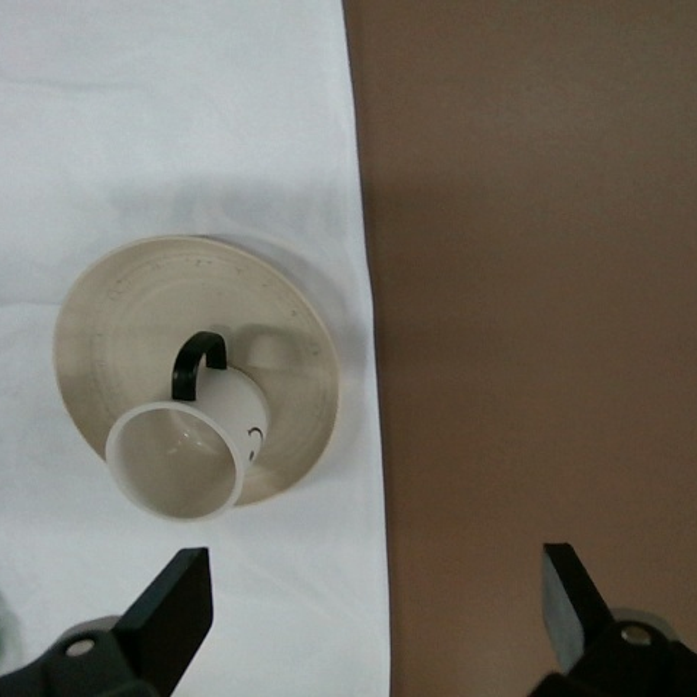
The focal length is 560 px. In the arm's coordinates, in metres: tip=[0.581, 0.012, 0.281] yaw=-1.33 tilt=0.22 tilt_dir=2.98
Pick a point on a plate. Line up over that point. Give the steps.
Plate: at (121, 305)
Where the gripper would land: (427, 315)
Error right in the picture ≈ -0.235 m
Error up in the picture ≈ 0.009 m
Picture right, in the arm's axes = (cos(yaw), sin(yaw)) = (cos(-1.33), sin(-1.33)) = (0.238, -0.971)
Picture up, in the arm's axes = (-sin(yaw), cos(yaw)) = (0.971, 0.238)
Move = error right · picture right + error up · picture up = -0.235 · (0.238, -0.971) + 0.009 · (0.971, 0.238) = (-0.047, 0.230) m
Goal = tip + move = (0.581, 0.012) + (-0.047, 0.230) = (0.534, 0.242) m
Distance to move = √((-0.047)² + 0.230²) = 0.235 m
Already lined up (within 0.02 m)? 0.235 ≥ 0.02, so no
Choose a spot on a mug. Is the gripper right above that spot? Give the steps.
Mug: at (179, 458)
Where the gripper would land: (427, 315)
Error right in the picture ≈ -0.206 m
Error up in the picture ≈ -0.120 m
Picture right, in the arm's axes = (cos(yaw), sin(yaw)) = (cos(-1.33), sin(-1.33)) = (0.238, -0.971)
Picture up, in the arm's axes = (-sin(yaw), cos(yaw)) = (0.971, 0.238)
Move = error right · picture right + error up · picture up = -0.206 · (0.238, -0.971) + (-0.120) · (0.971, 0.238) = (-0.166, 0.171) m
Goal = tip + move = (0.581, 0.012) + (-0.166, 0.171) = (0.415, 0.183) m
Distance to move = √((-0.166)² + 0.171²) = 0.238 m
Lined up (within 0.02 m)? 0.238 ≥ 0.02, so no
